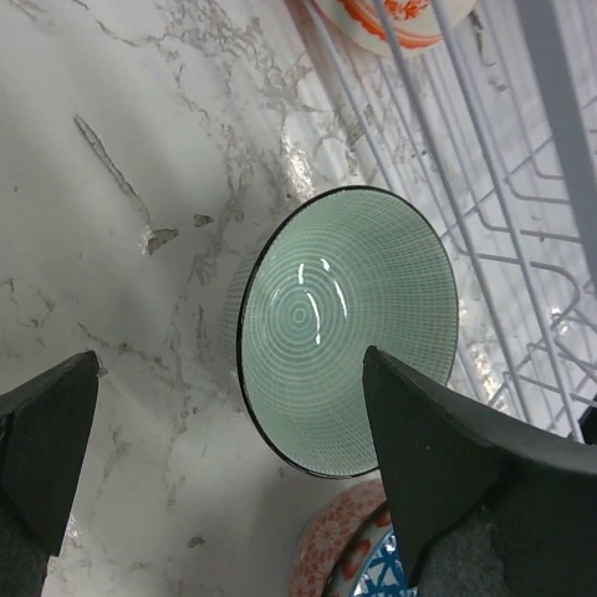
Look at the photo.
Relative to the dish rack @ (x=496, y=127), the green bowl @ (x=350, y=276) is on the left in the image.
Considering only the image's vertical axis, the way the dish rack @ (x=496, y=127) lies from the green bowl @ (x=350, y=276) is up.
